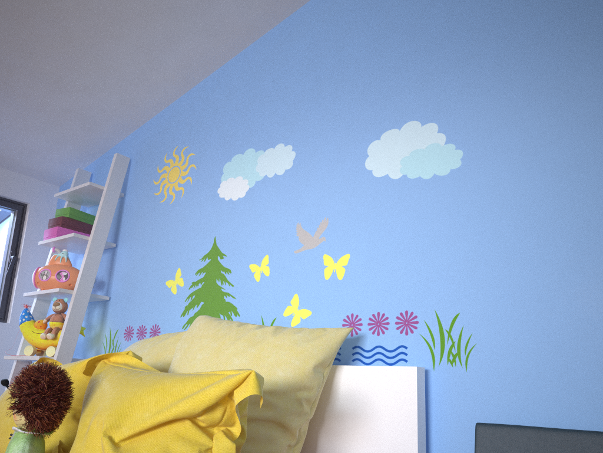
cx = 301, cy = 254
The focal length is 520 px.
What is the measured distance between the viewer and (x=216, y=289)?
212 centimetres

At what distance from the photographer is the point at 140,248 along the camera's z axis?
2.51 meters

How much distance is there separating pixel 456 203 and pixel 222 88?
1.31 m

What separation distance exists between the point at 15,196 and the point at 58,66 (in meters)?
0.99

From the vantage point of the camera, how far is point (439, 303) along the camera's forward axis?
1.53 m

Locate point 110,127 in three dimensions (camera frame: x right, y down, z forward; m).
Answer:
(-0.99, -0.67, 2.71)

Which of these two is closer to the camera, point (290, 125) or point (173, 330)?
point (290, 125)

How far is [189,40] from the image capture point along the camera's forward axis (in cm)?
225

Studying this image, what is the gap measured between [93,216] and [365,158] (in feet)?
5.39

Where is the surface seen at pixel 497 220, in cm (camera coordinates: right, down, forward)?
(56, -10, 147)

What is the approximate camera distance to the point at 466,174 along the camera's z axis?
156cm

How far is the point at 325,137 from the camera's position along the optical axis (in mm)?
1938

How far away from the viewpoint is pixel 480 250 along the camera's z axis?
1.48 meters

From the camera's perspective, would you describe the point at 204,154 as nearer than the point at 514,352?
No

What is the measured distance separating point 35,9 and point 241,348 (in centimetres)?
156

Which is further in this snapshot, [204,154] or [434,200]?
[204,154]

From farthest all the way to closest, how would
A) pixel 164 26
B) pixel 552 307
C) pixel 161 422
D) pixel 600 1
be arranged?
pixel 164 26, pixel 600 1, pixel 552 307, pixel 161 422

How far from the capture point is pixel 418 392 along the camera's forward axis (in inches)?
56.4

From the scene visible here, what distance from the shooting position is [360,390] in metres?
1.53

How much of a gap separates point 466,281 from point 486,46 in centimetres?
74

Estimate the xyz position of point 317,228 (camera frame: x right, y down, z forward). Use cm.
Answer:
(6, -10, 187)

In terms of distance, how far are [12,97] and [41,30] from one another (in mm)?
466

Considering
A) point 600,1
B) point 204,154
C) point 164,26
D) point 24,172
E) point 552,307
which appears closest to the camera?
point 552,307
